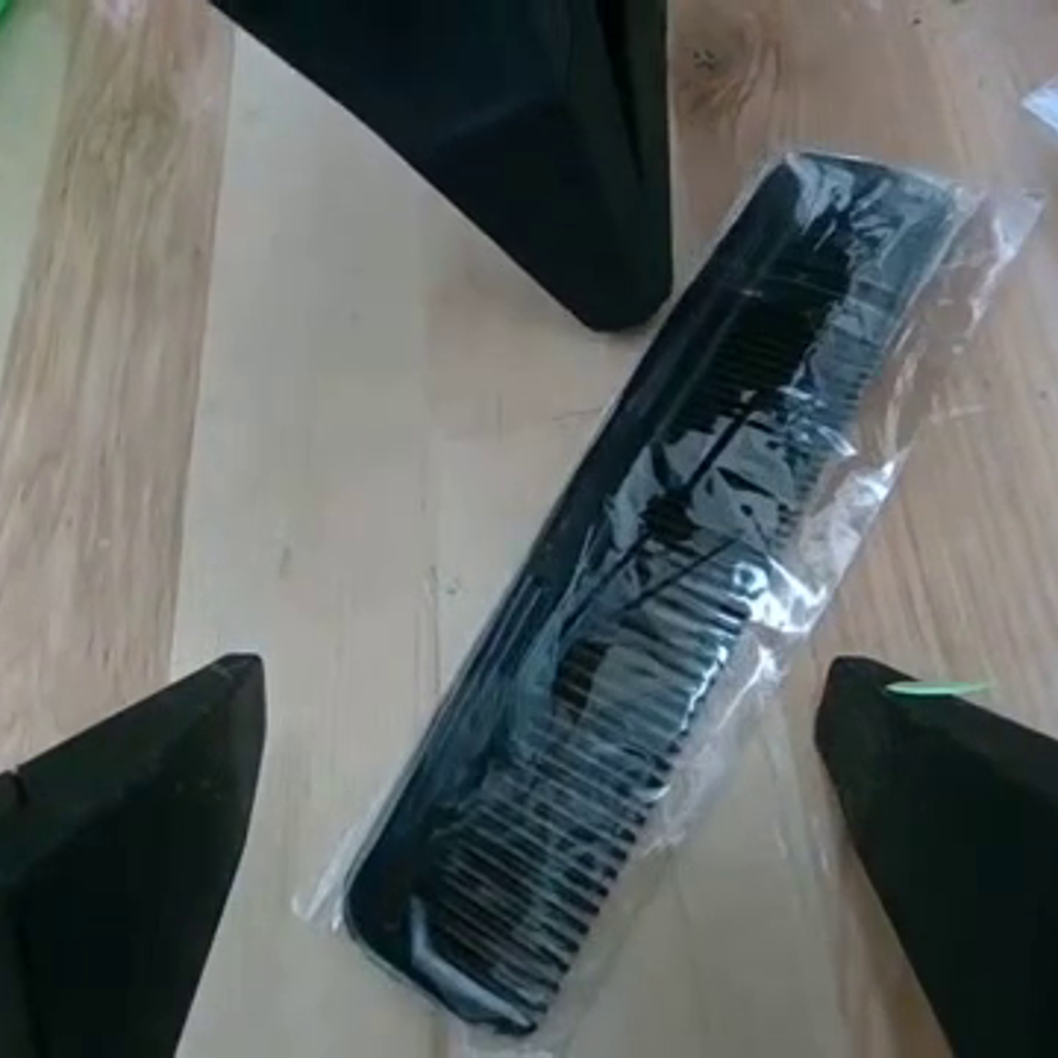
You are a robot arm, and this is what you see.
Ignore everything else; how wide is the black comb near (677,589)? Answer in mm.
31
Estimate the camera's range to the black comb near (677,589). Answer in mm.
123
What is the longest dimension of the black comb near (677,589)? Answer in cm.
12.9
